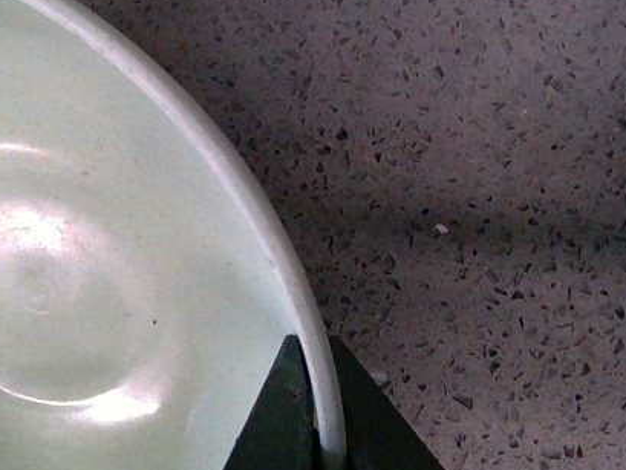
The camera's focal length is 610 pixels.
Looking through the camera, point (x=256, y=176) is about 141 mm away.
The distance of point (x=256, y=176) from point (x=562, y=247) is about 70 mm.
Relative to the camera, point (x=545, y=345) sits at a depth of 142 mm.
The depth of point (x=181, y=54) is 140 mm.
